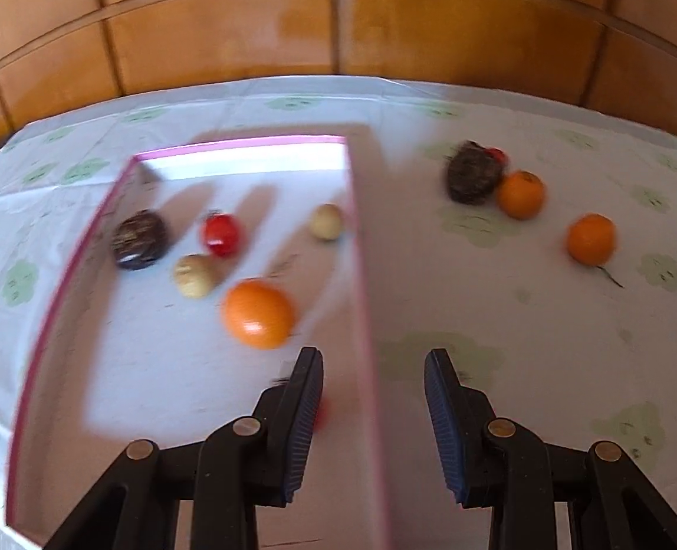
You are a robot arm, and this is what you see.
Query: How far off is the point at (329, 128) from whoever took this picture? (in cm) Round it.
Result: 35 cm
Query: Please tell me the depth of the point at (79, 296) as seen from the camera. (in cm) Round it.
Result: 20 cm
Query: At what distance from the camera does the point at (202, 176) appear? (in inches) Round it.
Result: 12 in
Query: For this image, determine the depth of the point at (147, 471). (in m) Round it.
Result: 0.06 m
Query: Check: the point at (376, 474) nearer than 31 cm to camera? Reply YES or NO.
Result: YES
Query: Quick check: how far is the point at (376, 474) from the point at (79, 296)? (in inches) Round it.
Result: 8 in
